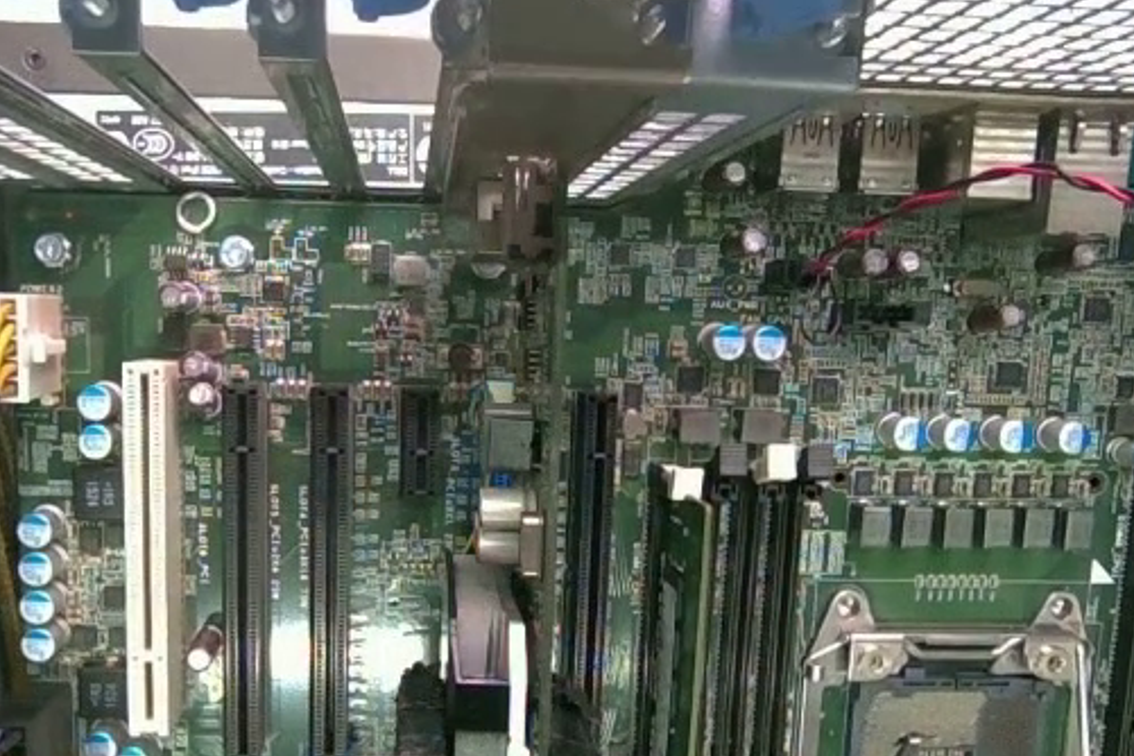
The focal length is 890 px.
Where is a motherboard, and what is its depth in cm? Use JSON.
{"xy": [802, 517], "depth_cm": 21.4}
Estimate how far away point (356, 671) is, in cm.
21.7
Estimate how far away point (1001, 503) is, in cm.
22.0
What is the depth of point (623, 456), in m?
0.214
